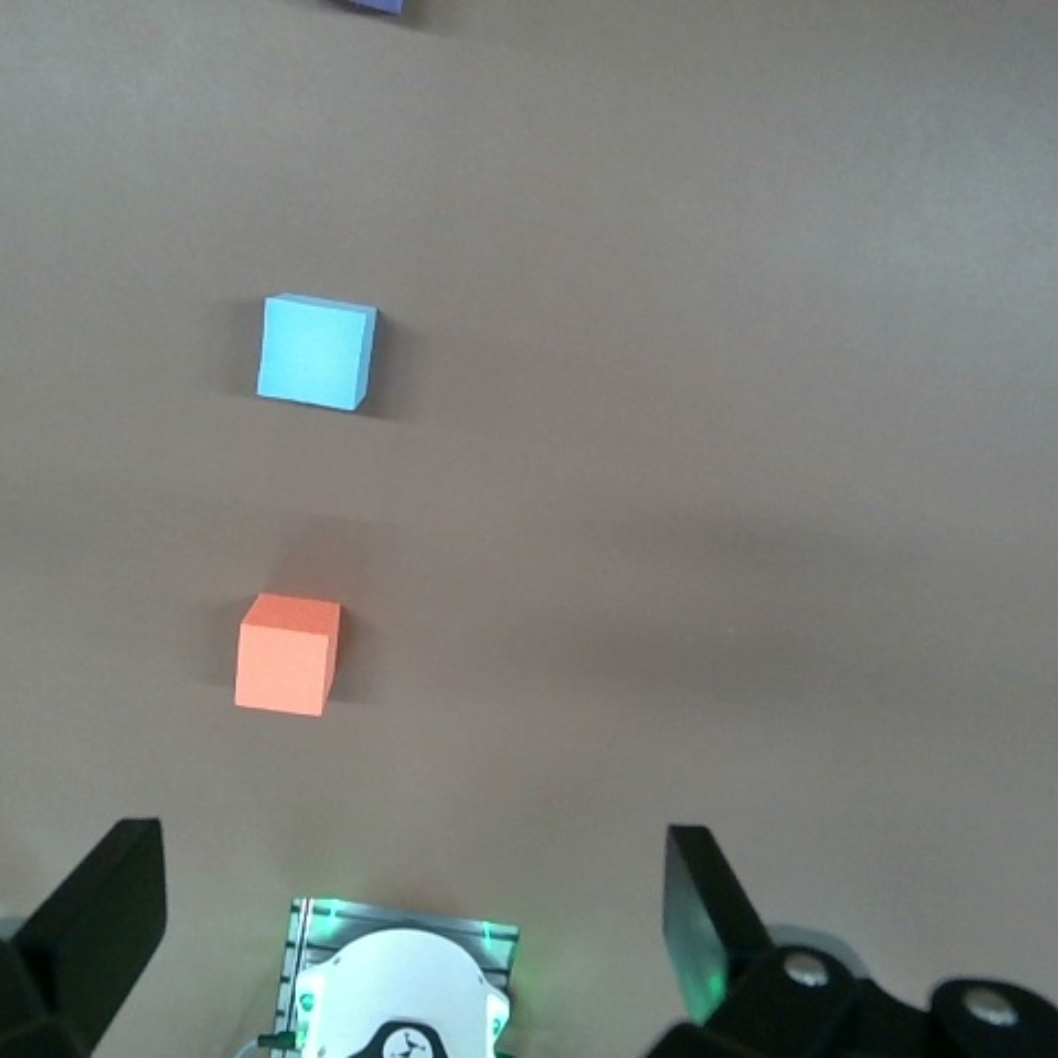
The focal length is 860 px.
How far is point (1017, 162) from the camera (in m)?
0.546
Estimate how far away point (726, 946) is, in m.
0.114
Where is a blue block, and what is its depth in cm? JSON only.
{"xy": [316, 351], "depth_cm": 51.5}
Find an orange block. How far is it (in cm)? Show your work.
Position in the image: (287, 653)
Edge pixels: (280, 713), (293, 597)
Size in the image = sqrt((293 - 280)**2 + (713 - 597)**2) = 117 px
Real size ~ 8.3 cm
Distance from the camera = focal length * real size / size in the image = 860 * 8.3 / 117 = 61.0 cm
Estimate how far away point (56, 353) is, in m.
0.571
